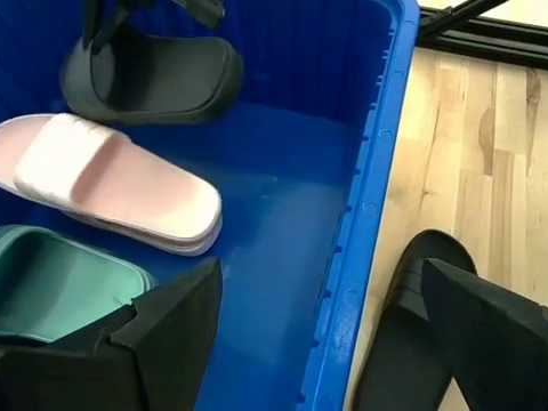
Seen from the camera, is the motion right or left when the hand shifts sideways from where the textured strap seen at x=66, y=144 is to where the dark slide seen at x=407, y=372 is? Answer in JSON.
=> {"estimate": "right"}
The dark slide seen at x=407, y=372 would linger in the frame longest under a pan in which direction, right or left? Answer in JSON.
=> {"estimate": "right"}
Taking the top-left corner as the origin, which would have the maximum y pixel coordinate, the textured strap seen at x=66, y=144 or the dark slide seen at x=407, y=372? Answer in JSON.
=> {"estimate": "the dark slide"}
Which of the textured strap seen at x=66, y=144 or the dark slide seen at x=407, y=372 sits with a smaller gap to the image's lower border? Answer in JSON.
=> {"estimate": "the dark slide"}
